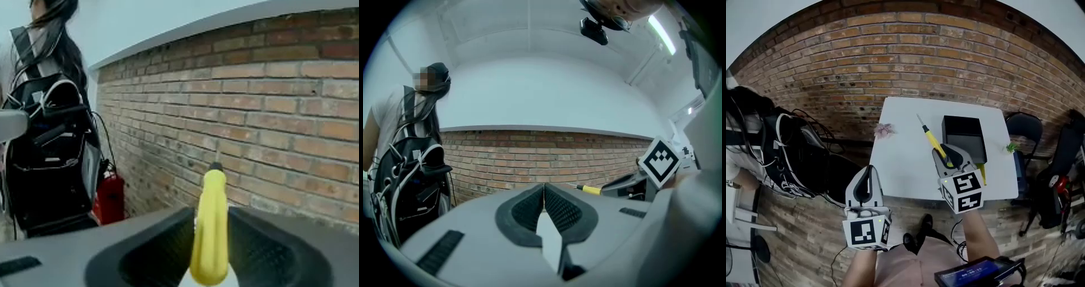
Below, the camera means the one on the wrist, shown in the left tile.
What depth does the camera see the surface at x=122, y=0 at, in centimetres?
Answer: Somewhere near 102.8 centimetres.
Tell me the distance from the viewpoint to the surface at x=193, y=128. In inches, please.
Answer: Roughly 31.1 inches.
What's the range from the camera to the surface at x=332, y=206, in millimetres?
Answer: 400 millimetres, roughly.
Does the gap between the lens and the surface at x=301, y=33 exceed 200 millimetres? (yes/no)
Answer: yes
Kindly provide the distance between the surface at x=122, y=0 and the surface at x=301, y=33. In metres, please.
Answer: They're about 1.207 metres apart.
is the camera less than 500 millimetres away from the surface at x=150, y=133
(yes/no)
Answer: no
